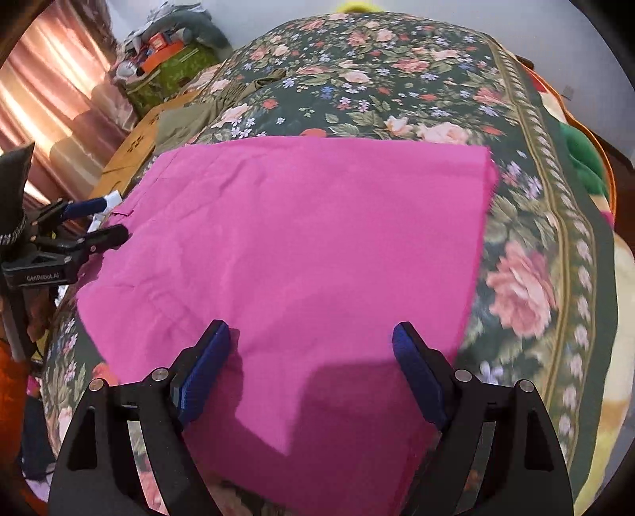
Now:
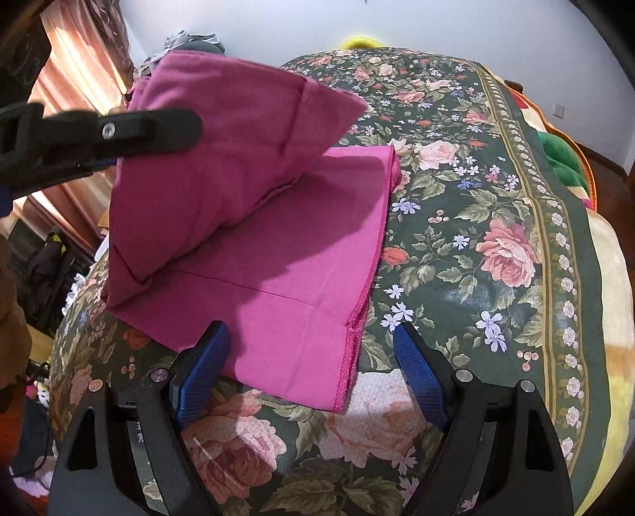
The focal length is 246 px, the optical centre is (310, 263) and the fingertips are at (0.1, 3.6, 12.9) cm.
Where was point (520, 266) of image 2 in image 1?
[535, 311]
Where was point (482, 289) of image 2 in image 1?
[486, 335]
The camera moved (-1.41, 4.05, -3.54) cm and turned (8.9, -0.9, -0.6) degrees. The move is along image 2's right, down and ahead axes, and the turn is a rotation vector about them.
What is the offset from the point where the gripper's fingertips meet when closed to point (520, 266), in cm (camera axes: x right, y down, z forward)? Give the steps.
Match in image 1: (535, 311)
Lens distortion: too large to triangulate
Depth by eye ~ 12.3 cm
Right of the camera ~ 14.5 cm
Down from the camera ~ 0.3 cm
From the fingertips = (right, down, depth) - fingertips = (14.5, 0.3, 12.3) - (0.1, 3.6, 12.9) = (14.4, -3.3, -0.6) cm
Between the fingers? no
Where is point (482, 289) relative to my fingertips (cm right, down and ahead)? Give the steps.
Match in image 1: (486, 335)
Lens distortion: too large to triangulate
Depth by eye ~ 13.3 cm
Right of the camera ~ 11.4 cm
Down from the camera ~ 1.7 cm
From the fingertips = (right, down, depth) - fingertips = (11.4, 1.7, 13.3) - (0.1, 3.6, 12.9) = (11.3, -1.9, 0.4) cm
Between the fingers? no
